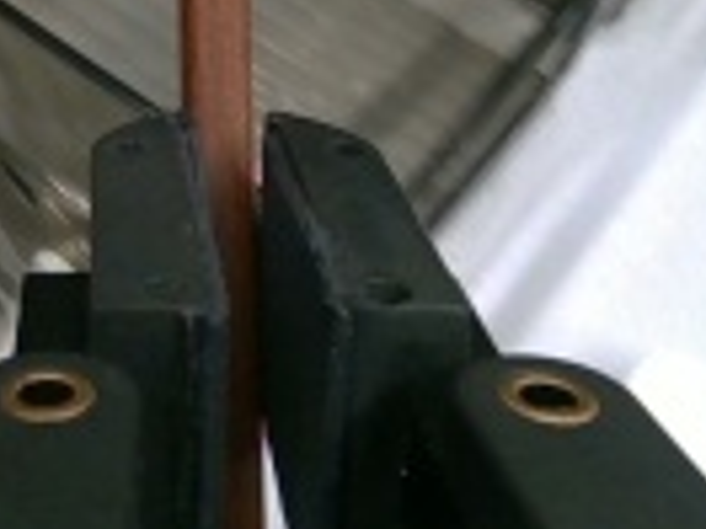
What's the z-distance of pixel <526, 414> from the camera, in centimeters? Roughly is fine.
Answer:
7 centimeters.
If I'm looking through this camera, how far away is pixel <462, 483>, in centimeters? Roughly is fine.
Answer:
7 centimeters.
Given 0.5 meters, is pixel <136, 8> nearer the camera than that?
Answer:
Yes.
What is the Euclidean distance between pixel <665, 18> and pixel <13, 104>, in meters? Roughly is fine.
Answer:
0.23 meters.
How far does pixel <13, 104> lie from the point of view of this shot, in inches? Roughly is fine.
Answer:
8 inches.
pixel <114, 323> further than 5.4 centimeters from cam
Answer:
Yes.
